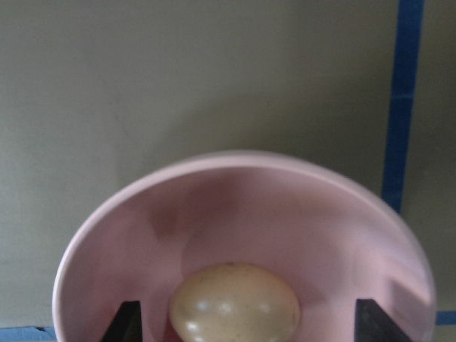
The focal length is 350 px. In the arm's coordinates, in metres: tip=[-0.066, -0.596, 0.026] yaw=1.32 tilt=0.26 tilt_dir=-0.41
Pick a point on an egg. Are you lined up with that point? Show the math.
Egg: at (235, 308)
Spot straight below the gripper: (245, 308)
Offset right in the picture ~ -0.005 m
Offset up in the picture ~ 0.007 m
Picture right, in the arm's axes = (cos(yaw), sin(yaw)) = (cos(1.32), sin(1.32)) = (0.248, 0.969)
Picture up, in the arm's axes = (-sin(yaw), cos(yaw)) = (-0.969, 0.248)
Move = offset right * picture right + offset up * picture up = -0.005 * (0.248, 0.969) + 0.007 * (-0.969, 0.248) = (-0.008, -0.003) m
New position = tip + move = (-0.066, -0.596) + (-0.008, -0.003) = (-0.074, -0.599) m
Length of the move = sqrt((-0.008)**2 + (-0.003)**2) = 0.009 m
Lined up (within 0.02 m)? 0.009 < 0.02, so yes
